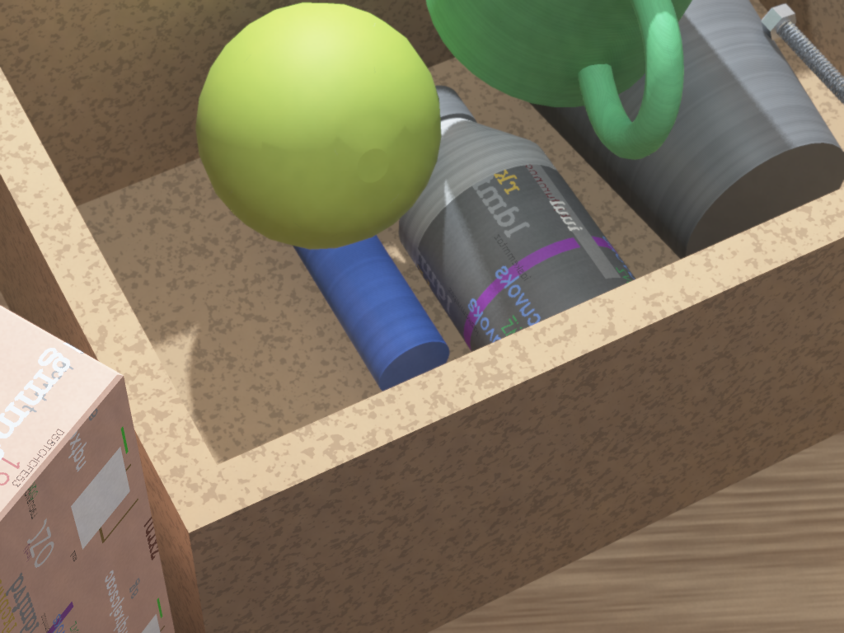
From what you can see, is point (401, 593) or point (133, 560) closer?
point (133, 560)

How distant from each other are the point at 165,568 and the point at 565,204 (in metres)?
0.165

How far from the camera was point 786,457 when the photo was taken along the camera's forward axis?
1.960ft

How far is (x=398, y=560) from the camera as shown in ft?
1.687

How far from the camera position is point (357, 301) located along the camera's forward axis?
0.597 metres

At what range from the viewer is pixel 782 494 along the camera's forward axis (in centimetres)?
59.1

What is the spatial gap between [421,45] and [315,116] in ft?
0.428

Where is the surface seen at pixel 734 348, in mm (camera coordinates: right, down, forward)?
(83, 8, 516)

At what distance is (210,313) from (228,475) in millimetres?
171

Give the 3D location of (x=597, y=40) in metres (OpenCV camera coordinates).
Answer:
(0.048, -0.076, 0.537)

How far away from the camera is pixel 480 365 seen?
47.2cm

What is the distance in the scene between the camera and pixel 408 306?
0.595 metres

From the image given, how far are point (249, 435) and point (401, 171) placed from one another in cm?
9.7

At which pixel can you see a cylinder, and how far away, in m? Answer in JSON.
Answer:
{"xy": [377, 311], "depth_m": 0.593}

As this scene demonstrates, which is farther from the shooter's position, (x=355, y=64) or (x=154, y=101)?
(x=154, y=101)

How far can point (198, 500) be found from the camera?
17.71 inches

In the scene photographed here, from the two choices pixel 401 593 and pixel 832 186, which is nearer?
pixel 401 593

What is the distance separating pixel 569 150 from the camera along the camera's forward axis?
660mm
